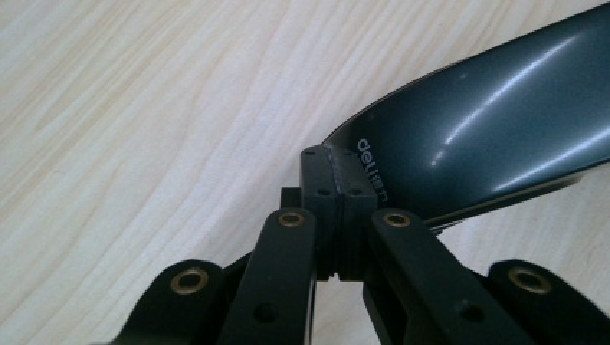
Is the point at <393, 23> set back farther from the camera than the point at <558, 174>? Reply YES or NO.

YES.

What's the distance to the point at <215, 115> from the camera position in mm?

The point at <215, 115> sits about 154 millimeters away.

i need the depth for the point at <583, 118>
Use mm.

Close to 75 millimeters.

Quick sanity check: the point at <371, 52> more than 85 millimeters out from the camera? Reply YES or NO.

YES.

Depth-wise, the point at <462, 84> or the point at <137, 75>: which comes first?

It looks like the point at <462, 84> is nearer.

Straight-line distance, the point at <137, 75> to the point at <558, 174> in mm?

Close to 178 millimeters.

